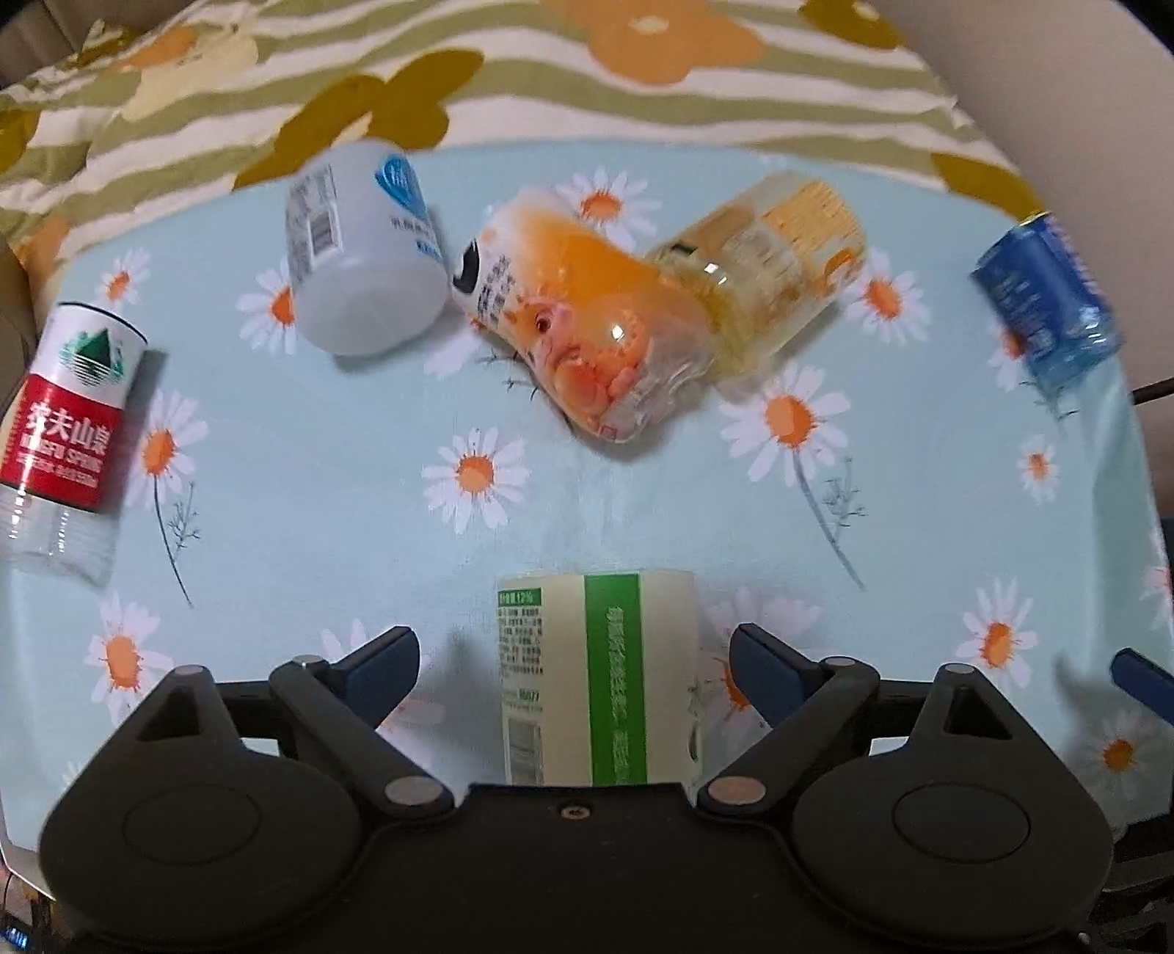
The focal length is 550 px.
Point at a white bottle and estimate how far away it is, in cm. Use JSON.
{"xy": [364, 253], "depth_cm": 16.5}
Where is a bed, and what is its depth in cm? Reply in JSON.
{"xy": [514, 74], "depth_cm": 42.9}
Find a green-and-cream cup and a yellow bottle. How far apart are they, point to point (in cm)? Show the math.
Green-and-cream cup: pixel (599, 679), depth: about 13.8 cm
Yellow bottle: pixel (778, 268), depth: about 16.8 cm
Gap in the image plane: about 14.3 cm
Depth gap = 16.8 - 13.8 = 3.0 cm
Distance = sqrt(gap in the image plane^2 + depth gap^2) = sqrt(14.3^2 + 3.0^2) = 14.6 cm
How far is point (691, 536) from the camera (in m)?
0.21
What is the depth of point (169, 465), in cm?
20.6
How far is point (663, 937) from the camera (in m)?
0.04
